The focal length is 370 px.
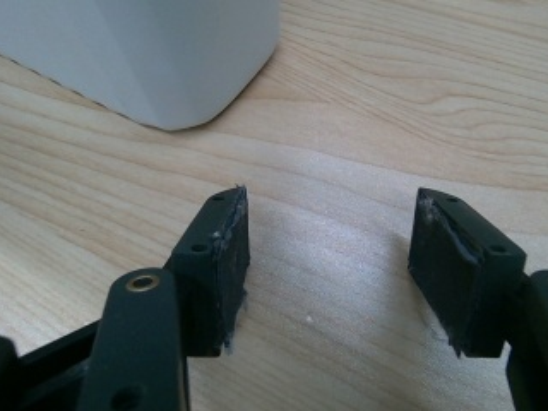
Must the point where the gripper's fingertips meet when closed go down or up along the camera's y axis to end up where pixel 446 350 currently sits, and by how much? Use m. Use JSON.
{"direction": "down", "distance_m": 0.031}

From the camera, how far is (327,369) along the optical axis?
0.094 m

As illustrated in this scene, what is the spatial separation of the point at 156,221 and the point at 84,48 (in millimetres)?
52

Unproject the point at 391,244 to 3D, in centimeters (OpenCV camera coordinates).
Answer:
(3.5, 1.1, 10.9)

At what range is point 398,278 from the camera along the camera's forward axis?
4.08 inches

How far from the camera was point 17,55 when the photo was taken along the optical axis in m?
0.143

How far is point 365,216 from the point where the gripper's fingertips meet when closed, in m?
0.012

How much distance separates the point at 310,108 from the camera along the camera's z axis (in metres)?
0.135

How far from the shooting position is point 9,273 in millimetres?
113

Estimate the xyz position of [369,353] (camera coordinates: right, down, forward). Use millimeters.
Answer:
(25, 39, 95)

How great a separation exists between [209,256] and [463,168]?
0.093 m

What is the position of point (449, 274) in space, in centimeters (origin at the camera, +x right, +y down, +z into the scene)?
(3.6, 1.4, 7.4)

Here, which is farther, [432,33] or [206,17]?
[432,33]

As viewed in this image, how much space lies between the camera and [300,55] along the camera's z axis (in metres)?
0.149

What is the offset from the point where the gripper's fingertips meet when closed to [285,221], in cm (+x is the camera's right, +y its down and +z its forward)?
(-1.3, -0.1, 0.3)

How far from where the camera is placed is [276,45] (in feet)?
0.469

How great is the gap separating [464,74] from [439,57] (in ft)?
0.042

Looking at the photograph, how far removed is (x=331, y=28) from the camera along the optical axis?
0.510 feet

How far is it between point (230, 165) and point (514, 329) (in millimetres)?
92

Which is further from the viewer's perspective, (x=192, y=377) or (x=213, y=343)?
(x=192, y=377)

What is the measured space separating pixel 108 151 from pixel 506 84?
5.82 inches

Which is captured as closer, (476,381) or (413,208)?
(476,381)

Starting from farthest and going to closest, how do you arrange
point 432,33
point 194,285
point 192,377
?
point 432,33, point 192,377, point 194,285

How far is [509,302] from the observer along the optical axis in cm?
6.5

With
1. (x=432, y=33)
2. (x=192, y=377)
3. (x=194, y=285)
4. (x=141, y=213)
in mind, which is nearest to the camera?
(x=194, y=285)

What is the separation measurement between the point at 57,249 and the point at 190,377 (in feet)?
0.186

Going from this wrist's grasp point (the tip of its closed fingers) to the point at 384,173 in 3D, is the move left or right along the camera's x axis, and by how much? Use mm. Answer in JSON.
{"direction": "right", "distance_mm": 19}
